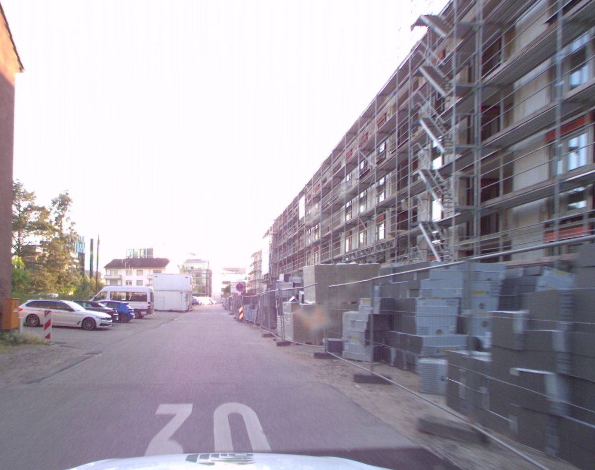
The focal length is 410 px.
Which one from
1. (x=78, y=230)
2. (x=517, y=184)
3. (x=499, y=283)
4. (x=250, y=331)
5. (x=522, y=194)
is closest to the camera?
(x=499, y=283)

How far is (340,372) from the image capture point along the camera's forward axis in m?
8.82

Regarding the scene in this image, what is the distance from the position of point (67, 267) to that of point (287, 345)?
58.4m

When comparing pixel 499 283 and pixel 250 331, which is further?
pixel 250 331

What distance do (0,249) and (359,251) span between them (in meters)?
20.2

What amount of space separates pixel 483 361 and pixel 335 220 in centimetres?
3150

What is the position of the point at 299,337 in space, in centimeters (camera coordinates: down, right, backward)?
(367, -2, -1482)

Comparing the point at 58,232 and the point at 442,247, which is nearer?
the point at 442,247

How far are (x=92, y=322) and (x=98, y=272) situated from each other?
59.5 feet

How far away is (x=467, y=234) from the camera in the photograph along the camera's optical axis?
1856 centimetres

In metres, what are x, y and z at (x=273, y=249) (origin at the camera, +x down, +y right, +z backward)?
(2.19, -3.79, -58.89)

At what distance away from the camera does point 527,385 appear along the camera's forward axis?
3.87 meters

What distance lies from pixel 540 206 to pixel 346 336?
696 cm

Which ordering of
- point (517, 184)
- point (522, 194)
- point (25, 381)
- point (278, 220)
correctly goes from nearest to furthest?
point (25, 381) → point (522, 194) → point (517, 184) → point (278, 220)

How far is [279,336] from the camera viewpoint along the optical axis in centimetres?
1532

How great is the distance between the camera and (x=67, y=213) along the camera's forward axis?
63.2m

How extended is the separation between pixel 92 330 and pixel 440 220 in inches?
637

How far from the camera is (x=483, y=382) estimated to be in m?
5.53

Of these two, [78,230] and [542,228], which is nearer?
[542,228]

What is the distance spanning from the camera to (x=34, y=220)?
51.5 meters

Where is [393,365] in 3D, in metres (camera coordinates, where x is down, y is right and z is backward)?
(3.12, 2.19, -10.22)

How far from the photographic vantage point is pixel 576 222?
1324 centimetres

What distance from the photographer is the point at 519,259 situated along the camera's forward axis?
1511 centimetres
